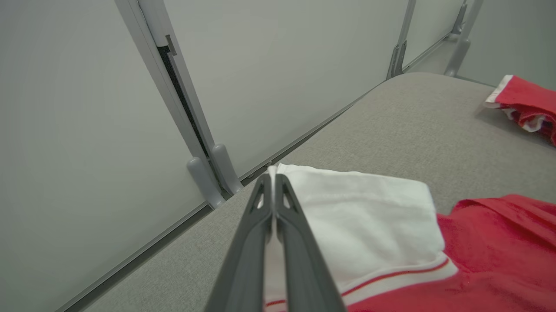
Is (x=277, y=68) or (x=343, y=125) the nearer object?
(x=343, y=125)

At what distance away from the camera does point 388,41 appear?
887 millimetres

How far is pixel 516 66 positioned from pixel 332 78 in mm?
756

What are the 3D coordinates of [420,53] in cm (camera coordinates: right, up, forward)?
(79.9, 64.2, 118.3)

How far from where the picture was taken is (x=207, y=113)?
0.490 m

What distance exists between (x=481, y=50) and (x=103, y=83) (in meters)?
1.297

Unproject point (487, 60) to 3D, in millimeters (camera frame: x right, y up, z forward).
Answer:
(877, 446, 855)

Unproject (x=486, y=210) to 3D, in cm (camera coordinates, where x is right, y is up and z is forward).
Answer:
(20.4, -4.4, 20.3)

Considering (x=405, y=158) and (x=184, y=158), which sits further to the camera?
(x=184, y=158)

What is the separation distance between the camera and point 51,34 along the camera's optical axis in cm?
26.1

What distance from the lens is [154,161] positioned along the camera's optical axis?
456 mm

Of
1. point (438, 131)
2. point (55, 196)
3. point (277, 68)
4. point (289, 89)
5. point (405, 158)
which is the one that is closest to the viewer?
point (405, 158)

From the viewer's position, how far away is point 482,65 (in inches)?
34.62

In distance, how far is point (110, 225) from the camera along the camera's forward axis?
0.455 meters

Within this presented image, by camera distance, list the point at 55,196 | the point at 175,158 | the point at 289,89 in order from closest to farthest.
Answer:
the point at 55,196 < the point at 175,158 < the point at 289,89

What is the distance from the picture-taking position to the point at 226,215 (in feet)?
0.893

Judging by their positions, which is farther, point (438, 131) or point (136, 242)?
point (136, 242)

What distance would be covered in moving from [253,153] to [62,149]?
43.1 centimetres

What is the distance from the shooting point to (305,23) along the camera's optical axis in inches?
21.59

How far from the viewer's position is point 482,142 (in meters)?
0.297

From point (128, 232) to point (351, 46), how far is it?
86.4cm

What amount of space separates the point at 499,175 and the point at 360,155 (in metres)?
0.166

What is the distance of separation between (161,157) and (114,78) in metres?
0.176
